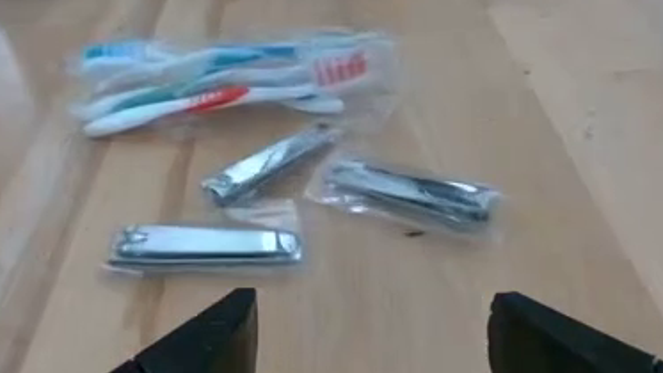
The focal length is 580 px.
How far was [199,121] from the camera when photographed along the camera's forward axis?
0.314 metres

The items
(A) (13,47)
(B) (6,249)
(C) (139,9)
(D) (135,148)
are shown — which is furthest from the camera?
(C) (139,9)

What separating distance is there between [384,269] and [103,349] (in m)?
0.110

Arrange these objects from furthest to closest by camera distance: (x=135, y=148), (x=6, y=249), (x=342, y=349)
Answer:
1. (x=135, y=148)
2. (x=6, y=249)
3. (x=342, y=349)

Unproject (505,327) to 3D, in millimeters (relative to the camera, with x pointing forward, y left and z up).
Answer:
(96, -29, -24)

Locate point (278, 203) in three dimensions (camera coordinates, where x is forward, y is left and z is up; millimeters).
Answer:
(261, 24, -8)

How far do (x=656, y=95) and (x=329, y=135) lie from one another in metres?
0.176

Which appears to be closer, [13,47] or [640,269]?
[640,269]

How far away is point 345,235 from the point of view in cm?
24.3

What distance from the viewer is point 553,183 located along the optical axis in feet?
0.860

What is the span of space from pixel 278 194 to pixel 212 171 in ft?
0.129

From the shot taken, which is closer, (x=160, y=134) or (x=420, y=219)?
(x=420, y=219)

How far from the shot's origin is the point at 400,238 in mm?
240

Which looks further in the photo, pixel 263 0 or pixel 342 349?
pixel 263 0

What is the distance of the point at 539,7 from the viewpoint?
1.306ft

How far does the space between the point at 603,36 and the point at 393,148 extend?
17.3 cm

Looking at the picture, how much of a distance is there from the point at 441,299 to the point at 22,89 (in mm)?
289

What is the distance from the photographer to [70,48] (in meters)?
0.391

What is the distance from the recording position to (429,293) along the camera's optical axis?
0.218m

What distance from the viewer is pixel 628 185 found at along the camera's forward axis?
0.849ft

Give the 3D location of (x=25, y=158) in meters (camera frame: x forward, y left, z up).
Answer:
(0.297, 0.160, 0.014)

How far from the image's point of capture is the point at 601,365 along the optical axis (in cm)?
7.3

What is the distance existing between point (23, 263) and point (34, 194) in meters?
0.047
